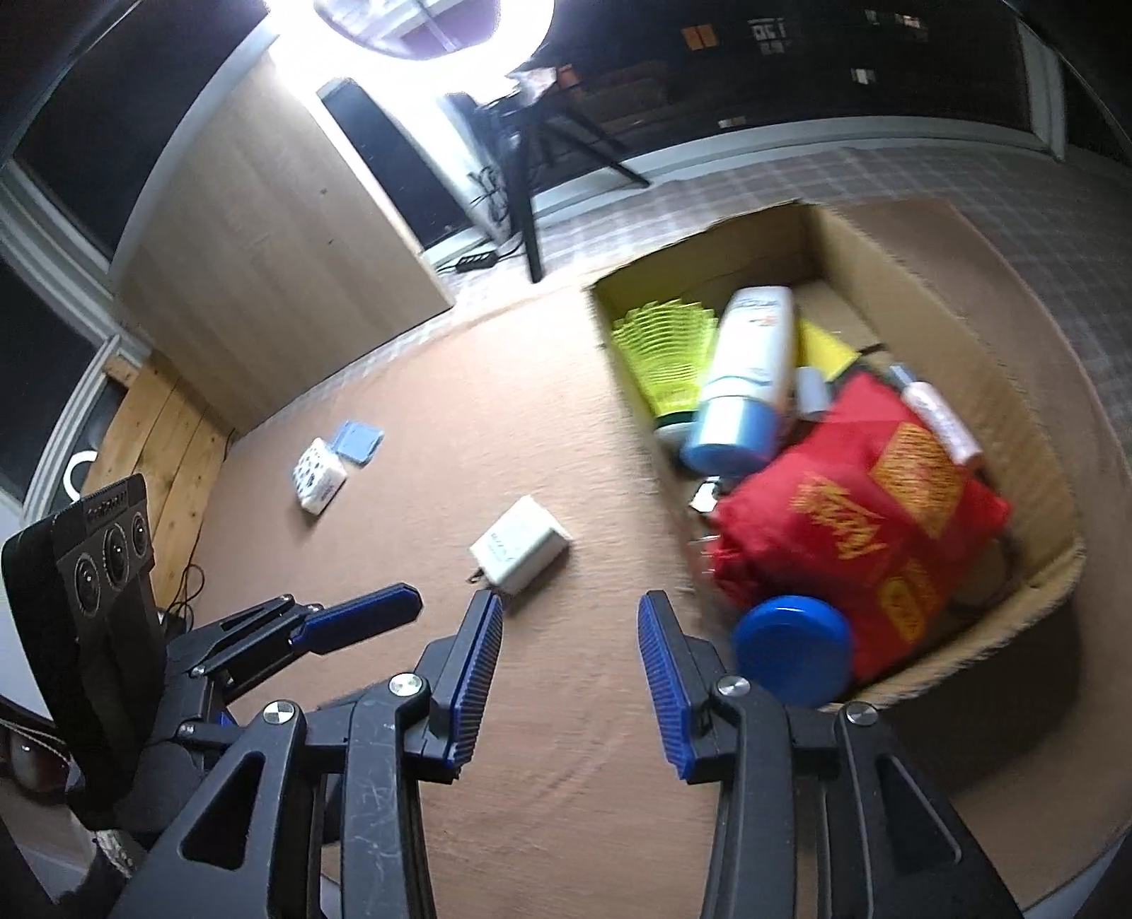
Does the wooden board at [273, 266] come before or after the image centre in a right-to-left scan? after
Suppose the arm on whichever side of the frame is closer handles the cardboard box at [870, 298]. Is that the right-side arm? yes
